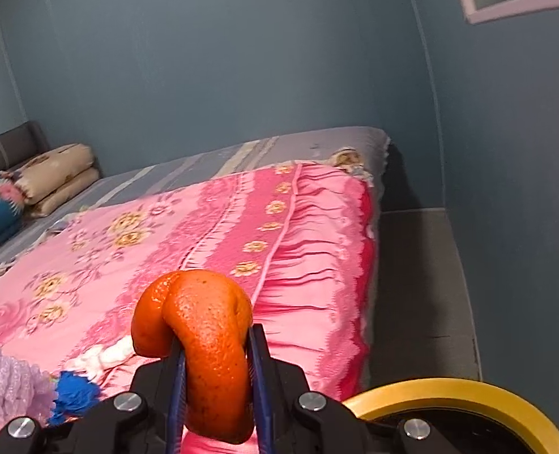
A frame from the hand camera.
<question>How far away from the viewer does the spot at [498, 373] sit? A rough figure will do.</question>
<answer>The distance from the camera to the spot at [498, 373] is 66cm.</answer>
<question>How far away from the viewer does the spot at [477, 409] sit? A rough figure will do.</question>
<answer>The distance from the camera to the spot at [477, 409] is 24cm.</answer>
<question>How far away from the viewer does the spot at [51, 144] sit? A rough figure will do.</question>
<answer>The distance from the camera to the spot at [51, 144] is 220cm.</answer>
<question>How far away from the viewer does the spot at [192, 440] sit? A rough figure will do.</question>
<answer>The distance from the camera to the spot at [192, 440] is 33cm.</answer>
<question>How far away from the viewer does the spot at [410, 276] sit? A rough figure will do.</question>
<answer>The distance from the camera to the spot at [410, 276] is 129cm.</answer>
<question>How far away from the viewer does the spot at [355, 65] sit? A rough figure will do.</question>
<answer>The distance from the camera to the spot at [355, 65] is 150cm.</answer>
